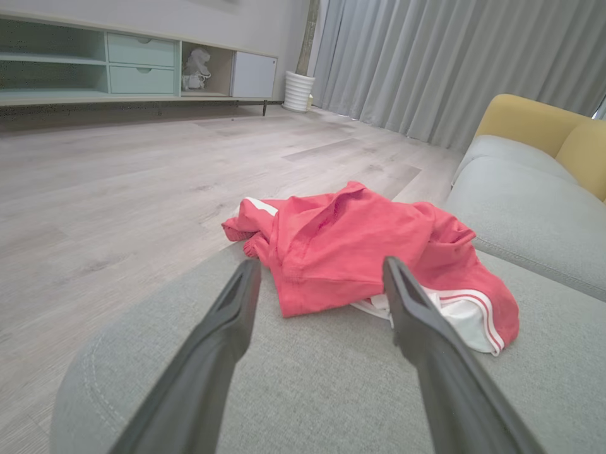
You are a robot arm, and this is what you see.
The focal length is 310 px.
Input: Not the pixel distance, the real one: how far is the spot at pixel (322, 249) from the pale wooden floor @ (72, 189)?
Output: 118.4 cm.
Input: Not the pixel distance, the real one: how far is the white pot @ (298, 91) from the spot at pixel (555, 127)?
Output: 233.8 cm.
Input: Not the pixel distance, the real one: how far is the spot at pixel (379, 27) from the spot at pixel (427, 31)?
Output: 52.5 cm.
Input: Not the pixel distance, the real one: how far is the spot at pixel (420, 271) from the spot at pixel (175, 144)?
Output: 171.8 cm.
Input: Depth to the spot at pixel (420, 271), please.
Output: 30.8 cm.
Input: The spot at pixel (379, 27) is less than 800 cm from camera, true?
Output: Yes.
